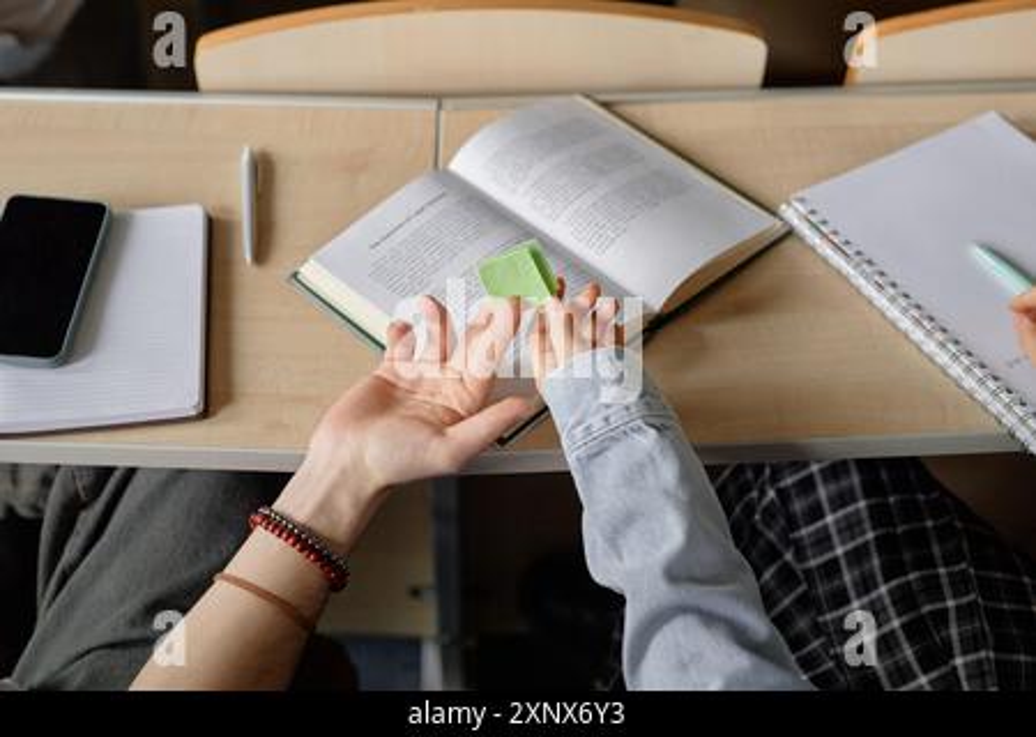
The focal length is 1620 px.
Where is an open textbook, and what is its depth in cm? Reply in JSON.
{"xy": [551, 203], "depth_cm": 126.4}
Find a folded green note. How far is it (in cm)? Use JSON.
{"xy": [519, 275], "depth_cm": 117.2}
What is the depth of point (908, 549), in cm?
129.8
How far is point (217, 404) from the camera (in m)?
1.169
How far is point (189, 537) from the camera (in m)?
1.265
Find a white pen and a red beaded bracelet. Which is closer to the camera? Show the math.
White pen: at (249, 203), depth: about 127.4 cm
Red beaded bracelet: at (305, 544), depth: about 115.0 cm
Depths: 115.0 < 127.4
Closer: red beaded bracelet
